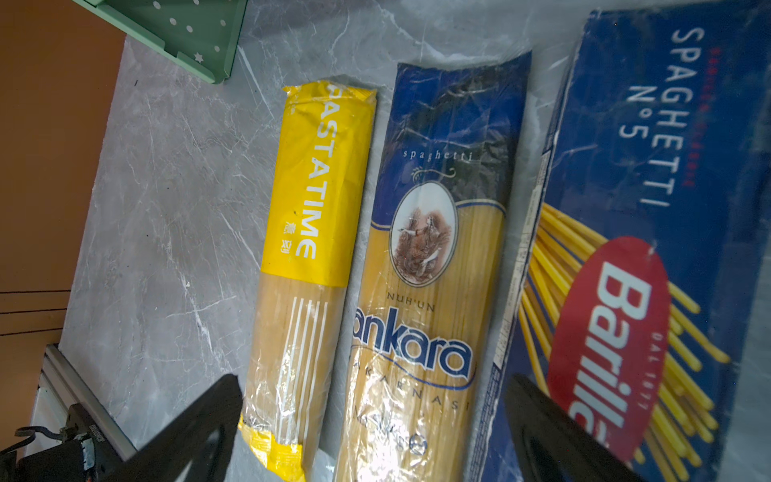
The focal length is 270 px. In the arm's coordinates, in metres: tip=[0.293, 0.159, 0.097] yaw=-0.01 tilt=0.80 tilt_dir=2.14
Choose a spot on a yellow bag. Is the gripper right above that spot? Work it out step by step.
Yellow bag: pixel (318, 187)
Going straight down, the gripper lands at: (426, 353)
Error right in the image ≈ -0.077 m
Error up in the image ≈ 0.099 m
Image right, in the arm's axes = (cos(yaw), sin(yaw)) = (cos(-0.01), sin(-0.01)) = (1.000, -0.010)
Image up, in the arm's axes = (-sin(yaw), cos(yaw)) = (0.010, 1.000)
Move = error right × image right + error up × image up = -0.077 × (1.000, -0.010) + 0.099 × (0.010, 1.000) = (-0.076, 0.100) m
Target = tip + move = (0.293, 0.159) + (-0.076, 0.100) = (0.217, 0.259) m
Distance to move = √((-0.076)² + 0.100²) = 0.126 m
Lined up (within 0.02 m)? 0.126 ≥ 0.02, so no
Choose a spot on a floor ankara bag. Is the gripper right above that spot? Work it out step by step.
Floor ankara bag: pixel (426, 292)
Going straight down, the gripper lands at: (426, 353)
Error right in the image ≈ 0.001 m
Error up in the image ≈ 0.030 m
Image right, in the arm's axes = (cos(yaw), sin(yaw)) = (cos(-0.01), sin(-0.01)) = (1.000, -0.010)
Image up, in the arm's axes = (-sin(yaw), cos(yaw)) = (0.010, 1.000)
Move = error right × image right + error up × image up = 0.001 × (1.000, -0.010) + 0.030 × (0.010, 1.000) = (0.001, 0.030) m
Target = tip + move = (0.293, 0.159) + (0.001, 0.030) = (0.294, 0.189) m
Distance to move = √(0.001² + 0.030²) = 0.030 m
Lined up (within 0.02 m)? 0.030 ≥ 0.02, so no
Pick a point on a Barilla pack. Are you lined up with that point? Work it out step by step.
Barilla pack: pixel (647, 209)
Going straight down, the gripper lands at: (426, 353)
Error right in the image ≈ 0.091 m
Error up in the image ≈ 0.058 m
Image right, in the arm's axes = (cos(yaw), sin(yaw)) = (cos(-0.01), sin(-0.01)) = (1.000, -0.010)
Image up, in the arm's axes = (-sin(yaw), cos(yaw)) = (0.010, 1.000)
Move = error right × image right + error up × image up = 0.091 × (1.000, -0.010) + 0.058 × (0.010, 1.000) = (0.092, 0.057) m
Target = tip + move = (0.293, 0.159) + (0.092, 0.057) = (0.385, 0.216) m
Distance to move = √(0.092² + 0.057²) = 0.108 m
Lined up (within 0.02 m)? 0.108 ≥ 0.02, so no
